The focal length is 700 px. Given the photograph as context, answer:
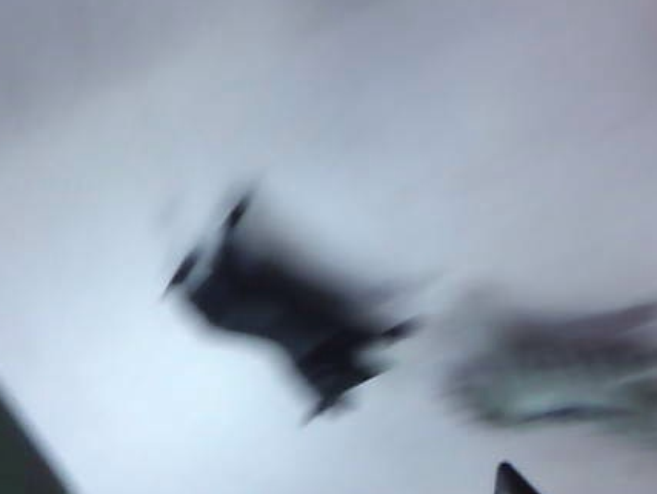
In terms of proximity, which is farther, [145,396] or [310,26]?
[145,396]

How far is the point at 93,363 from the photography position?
205 millimetres

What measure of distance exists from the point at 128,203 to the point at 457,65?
0.297 feet

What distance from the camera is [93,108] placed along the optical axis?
0.173 metres

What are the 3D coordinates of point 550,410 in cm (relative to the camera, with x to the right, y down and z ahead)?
(5.1, 3.8, 16.8)

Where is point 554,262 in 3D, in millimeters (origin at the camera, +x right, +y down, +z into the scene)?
(54, 4, 170)

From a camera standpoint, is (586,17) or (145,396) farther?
(145,396)

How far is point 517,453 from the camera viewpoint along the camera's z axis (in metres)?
0.193

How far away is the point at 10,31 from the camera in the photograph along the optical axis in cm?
16.8

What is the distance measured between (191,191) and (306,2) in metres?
0.056

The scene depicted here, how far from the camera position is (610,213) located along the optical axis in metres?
0.163

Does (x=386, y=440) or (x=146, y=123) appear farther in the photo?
(x=386, y=440)

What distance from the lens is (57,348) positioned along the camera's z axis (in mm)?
205

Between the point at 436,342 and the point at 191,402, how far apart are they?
0.073m

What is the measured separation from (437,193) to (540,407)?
5.5 cm

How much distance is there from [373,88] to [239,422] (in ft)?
0.342

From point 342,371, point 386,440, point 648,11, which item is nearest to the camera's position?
point 648,11

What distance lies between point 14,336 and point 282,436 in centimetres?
8.4

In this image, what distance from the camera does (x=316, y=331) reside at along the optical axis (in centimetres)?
17.1

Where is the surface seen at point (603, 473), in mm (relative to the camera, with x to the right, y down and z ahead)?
(72, 59, 191)

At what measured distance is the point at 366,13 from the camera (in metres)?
0.154

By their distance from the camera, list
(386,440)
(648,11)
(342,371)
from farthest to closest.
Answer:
(386,440)
(342,371)
(648,11)

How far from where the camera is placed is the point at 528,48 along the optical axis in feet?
0.497
